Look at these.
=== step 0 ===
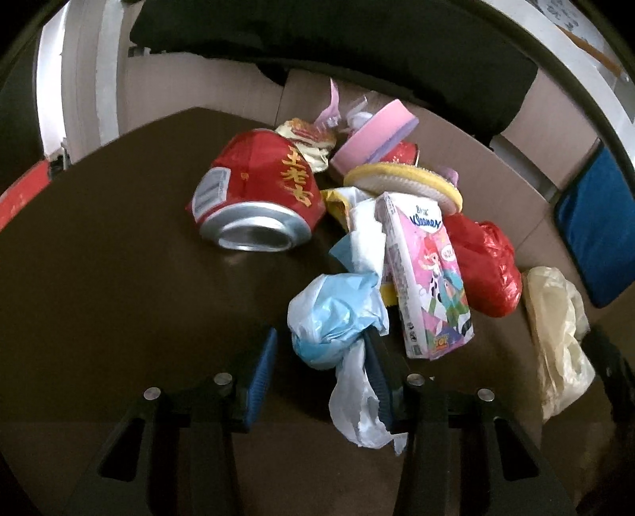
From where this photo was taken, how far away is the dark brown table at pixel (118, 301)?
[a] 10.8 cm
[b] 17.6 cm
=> a
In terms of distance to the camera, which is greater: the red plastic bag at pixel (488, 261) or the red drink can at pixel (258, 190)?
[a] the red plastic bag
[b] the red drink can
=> a
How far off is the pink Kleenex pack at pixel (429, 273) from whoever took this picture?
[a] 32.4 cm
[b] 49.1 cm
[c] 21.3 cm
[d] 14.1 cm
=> d
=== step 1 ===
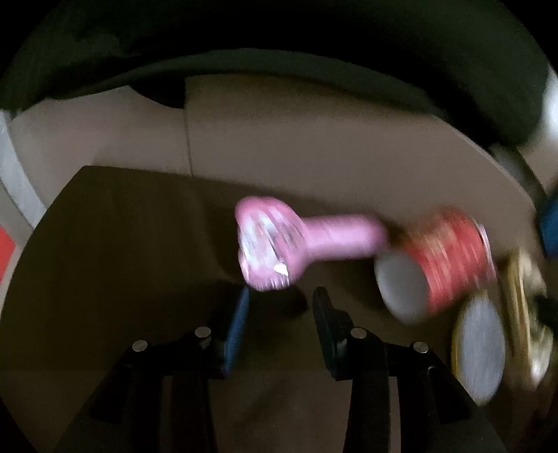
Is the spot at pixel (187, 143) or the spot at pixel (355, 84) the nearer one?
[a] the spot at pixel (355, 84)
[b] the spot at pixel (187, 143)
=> a
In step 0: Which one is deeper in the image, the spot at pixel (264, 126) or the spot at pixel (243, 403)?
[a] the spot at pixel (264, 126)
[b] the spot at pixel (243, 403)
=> a
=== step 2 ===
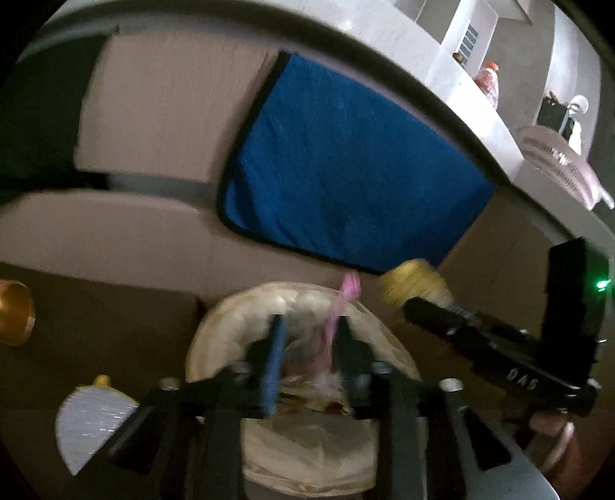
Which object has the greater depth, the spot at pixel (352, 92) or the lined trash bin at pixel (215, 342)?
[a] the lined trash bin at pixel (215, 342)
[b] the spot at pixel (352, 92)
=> a
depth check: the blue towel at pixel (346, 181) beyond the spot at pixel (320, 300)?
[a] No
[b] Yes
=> a
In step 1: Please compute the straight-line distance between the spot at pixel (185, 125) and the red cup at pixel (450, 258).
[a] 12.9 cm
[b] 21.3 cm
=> b
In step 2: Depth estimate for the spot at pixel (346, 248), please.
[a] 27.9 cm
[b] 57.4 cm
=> a
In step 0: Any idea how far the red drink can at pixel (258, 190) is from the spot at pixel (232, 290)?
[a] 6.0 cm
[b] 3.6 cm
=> a
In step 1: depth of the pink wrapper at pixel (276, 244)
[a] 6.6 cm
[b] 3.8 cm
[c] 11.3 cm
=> c
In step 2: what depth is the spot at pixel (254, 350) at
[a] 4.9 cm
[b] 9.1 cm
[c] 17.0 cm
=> b
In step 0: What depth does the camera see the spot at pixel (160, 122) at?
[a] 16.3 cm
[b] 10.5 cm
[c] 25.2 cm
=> c
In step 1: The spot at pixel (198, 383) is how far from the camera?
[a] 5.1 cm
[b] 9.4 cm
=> a
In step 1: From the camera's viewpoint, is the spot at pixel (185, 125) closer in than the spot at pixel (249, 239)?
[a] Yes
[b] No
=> b
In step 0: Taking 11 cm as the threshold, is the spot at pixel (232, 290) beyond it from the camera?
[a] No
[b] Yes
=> b
